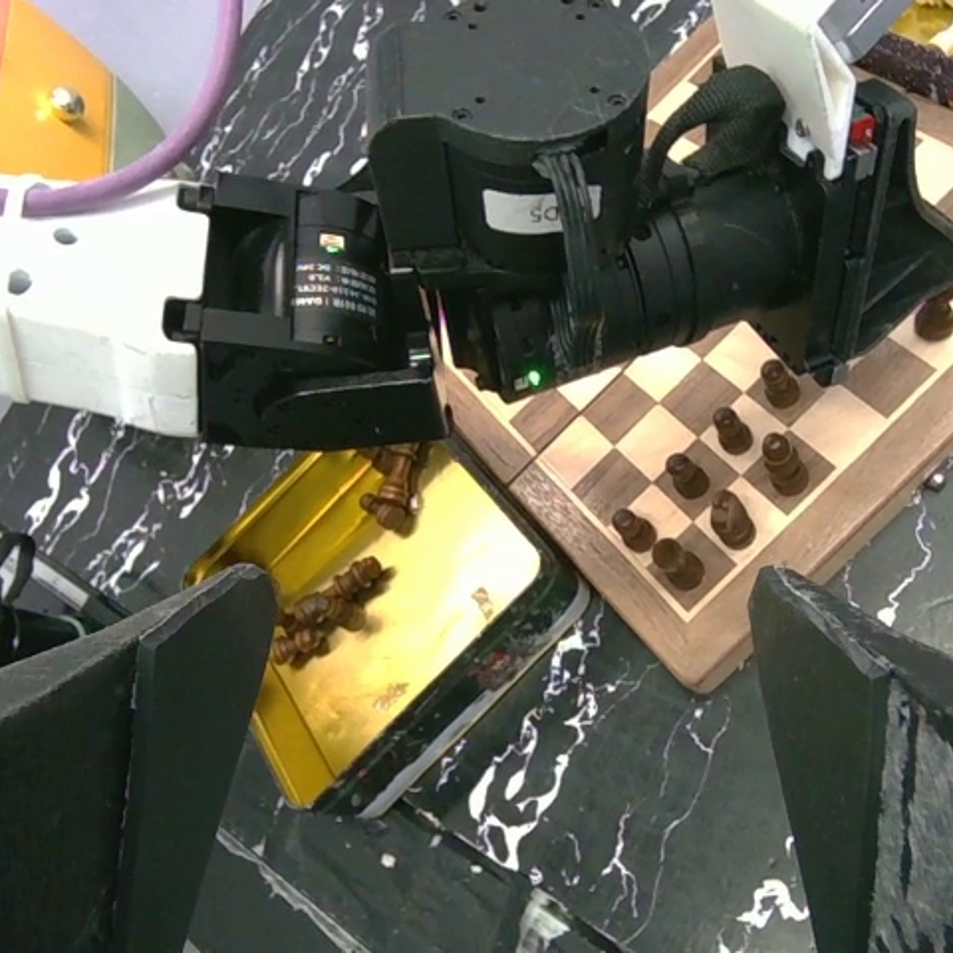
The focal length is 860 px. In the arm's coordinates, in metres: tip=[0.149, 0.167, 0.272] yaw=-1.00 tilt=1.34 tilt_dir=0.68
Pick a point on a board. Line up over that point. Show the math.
Board: pixel (576, 445)
Going straight down, the gripper lands at: (802, 763)
Error right in the picture ≈ -0.086 m
Error up in the picture ≈ 0.158 m
Picture right, in the arm's axes = (cos(yaw), sin(yaw)) = (cos(-1.00), sin(-1.00)) = (0.540, -0.841)
Picture up, in the arm's axes = (-sin(yaw), cos(yaw)) = (0.841, 0.540)
Move = error right · picture right + error up · picture up = -0.086 · (0.540, -0.841) + 0.158 · (0.841, 0.540) = (0.086, 0.158) m
Goal = tip + move = (0.149, 0.167) + (0.086, 0.158) = (0.235, 0.325) m
Distance to move = √(0.086² + 0.158²) = 0.180 m
Already lined up (within 0.02 m)? 0.180 ≥ 0.02, so no
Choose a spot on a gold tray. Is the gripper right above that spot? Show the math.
Gold tray: pixel (465, 560)
Going straight down, the gripper lands at: (802, 763)
Error right in the picture ≈ -0.164 m
Error up in the picture ≈ 0.117 m
Picture right, in the arm's axes = (cos(yaw), sin(yaw)) = (cos(-1.00), sin(-1.00)) = (0.540, -0.841)
Picture up, in the arm's axes = (-sin(yaw), cos(yaw)) = (0.841, 0.540)
Move = error right · picture right + error up · picture up = -0.164 · (0.540, -0.841) + 0.117 · (0.841, 0.540) = (0.010, 0.201) m
Goal = tip + move = (0.149, 0.167) + (0.010, 0.201) = (0.159, 0.368) m
Distance to move = √(0.010² + 0.201²) = 0.201 m
Lined up (within 0.02 m)? 0.201 ≥ 0.02, so no
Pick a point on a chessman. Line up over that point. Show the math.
Chessman: pixel (330, 606)
Going straight down, the gripper lands at: (802, 763)
Error right in the picture ≈ -0.235 m
Error up in the picture ≈ 0.095 m
Picture right, in the arm's axes = (cos(yaw), sin(yaw)) = (cos(-1.00), sin(-1.00)) = (0.540, -0.841)
Picture up, in the arm's axes = (-sin(yaw), cos(yaw)) = (0.841, 0.540)
Move = error right · picture right + error up · picture up = -0.235 · (0.540, -0.841) + 0.095 · (0.841, 0.540) = (-0.047, 0.249) m
Goal = tip + move = (0.149, 0.167) + (-0.047, 0.249) = (0.102, 0.416) m
Distance to move = √((-0.047)² + 0.249²) = 0.253 m
Already lined up (within 0.02 m)? 0.253 ≥ 0.02, so no
